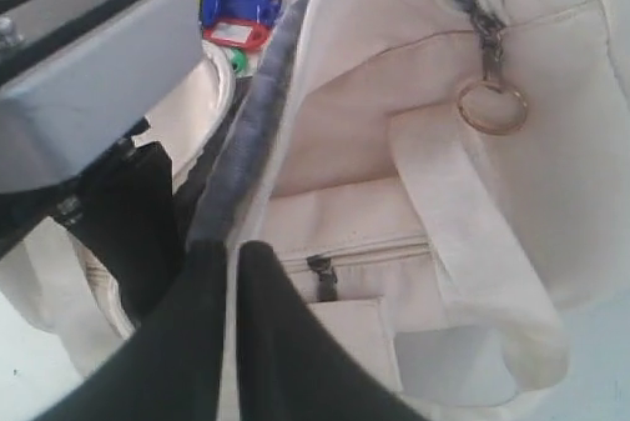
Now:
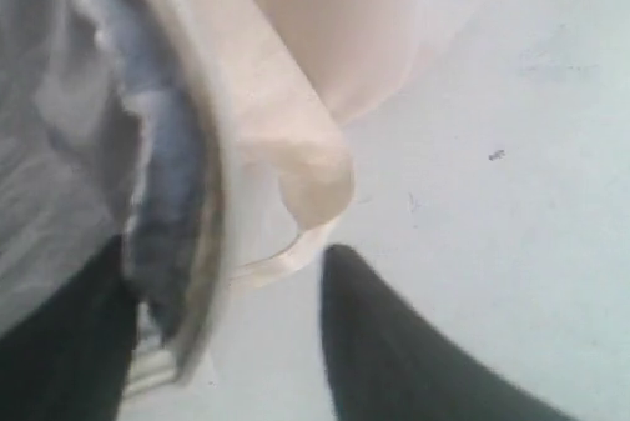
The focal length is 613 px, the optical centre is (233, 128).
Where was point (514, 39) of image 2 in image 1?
out of view
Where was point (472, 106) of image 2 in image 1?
out of view
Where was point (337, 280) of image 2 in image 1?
on the gripper
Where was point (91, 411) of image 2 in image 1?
on the gripper
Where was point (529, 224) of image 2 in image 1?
out of view
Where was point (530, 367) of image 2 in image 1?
out of view
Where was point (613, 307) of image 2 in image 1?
out of view
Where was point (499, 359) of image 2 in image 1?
out of view
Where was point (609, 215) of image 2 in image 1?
out of view
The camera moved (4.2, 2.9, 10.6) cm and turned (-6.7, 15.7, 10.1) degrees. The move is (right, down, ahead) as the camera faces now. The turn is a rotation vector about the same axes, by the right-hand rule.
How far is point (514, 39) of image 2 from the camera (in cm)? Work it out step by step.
Match in image 1: out of view, so can't triangulate
Estimated depth ≈ 28.0 cm
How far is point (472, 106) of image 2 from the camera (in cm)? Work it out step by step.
Match in image 1: out of view, so can't triangulate
Estimated depth ≈ 27.6 cm
